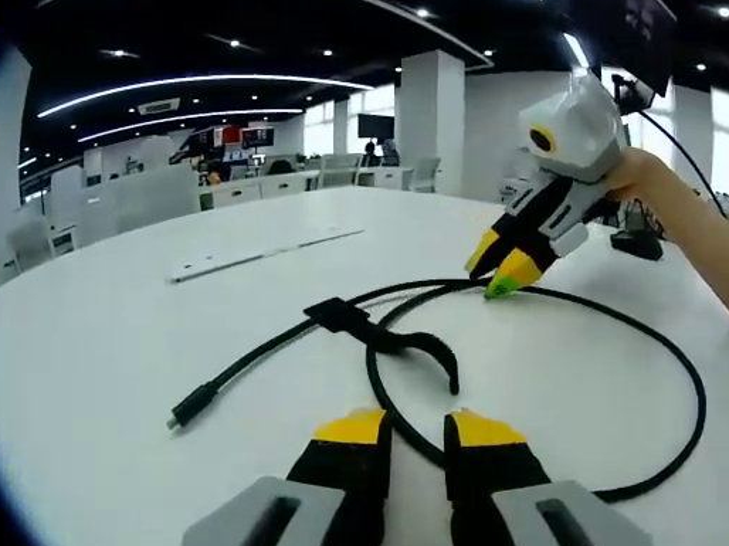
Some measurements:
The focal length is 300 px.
**whether the pillar at <429, 118> is farther from the viewer than the black Velcro strap at <397, 341>**
Yes

**Compute the depth of point <392, 427> in camera coordinates.**
11.9 cm

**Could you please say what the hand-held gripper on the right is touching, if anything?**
Its yellow tips are at the black cable lying on the table.

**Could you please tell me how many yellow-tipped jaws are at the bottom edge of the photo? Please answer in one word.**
Two

**Camera distance of the spot at <265, 254>?**
36.9 cm

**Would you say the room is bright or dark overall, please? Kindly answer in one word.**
Bright

